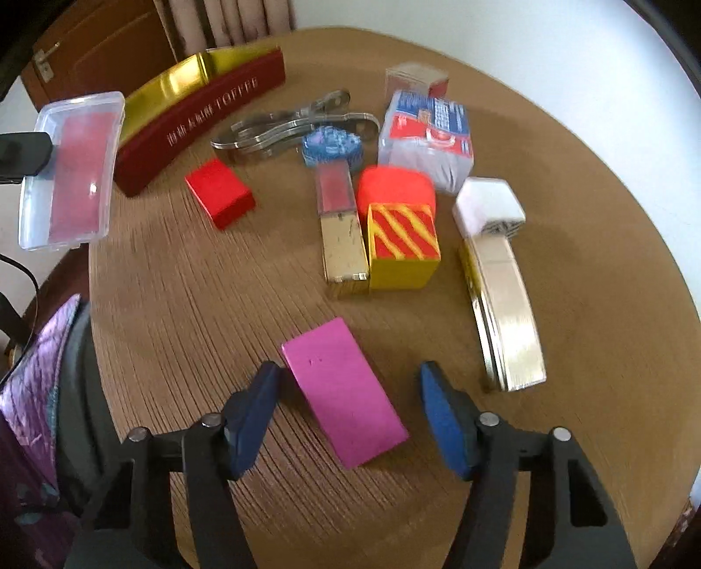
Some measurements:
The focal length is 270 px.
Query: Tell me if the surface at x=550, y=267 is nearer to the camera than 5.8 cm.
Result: no
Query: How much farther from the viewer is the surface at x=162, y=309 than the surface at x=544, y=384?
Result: about 2.2 cm
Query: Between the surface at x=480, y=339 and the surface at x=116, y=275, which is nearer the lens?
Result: the surface at x=480, y=339
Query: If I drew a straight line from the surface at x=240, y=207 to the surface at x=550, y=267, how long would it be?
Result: about 19.4 cm
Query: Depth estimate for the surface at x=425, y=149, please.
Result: about 12.8 cm
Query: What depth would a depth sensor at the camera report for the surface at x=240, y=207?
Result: about 14.6 cm
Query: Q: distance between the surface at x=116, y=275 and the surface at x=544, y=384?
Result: about 27.2 cm
